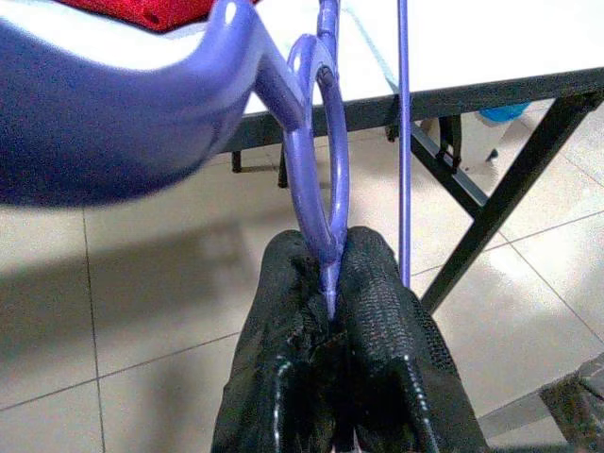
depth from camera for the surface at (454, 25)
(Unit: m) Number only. 0.210
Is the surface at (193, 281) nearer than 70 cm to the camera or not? No
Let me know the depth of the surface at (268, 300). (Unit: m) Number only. 0.068
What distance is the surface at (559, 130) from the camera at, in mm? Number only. 389
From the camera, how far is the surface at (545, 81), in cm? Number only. 18.7
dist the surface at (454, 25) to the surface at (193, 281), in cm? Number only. 78.3
